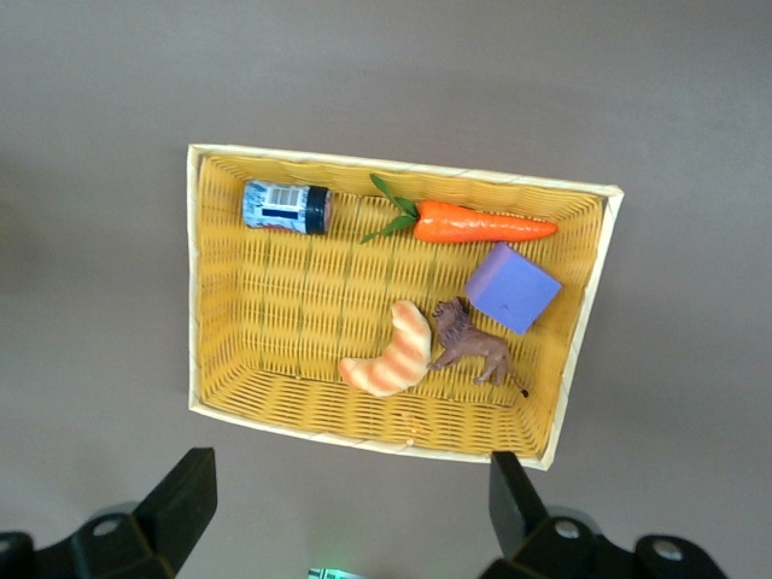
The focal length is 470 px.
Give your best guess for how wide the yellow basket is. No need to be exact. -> 38cm
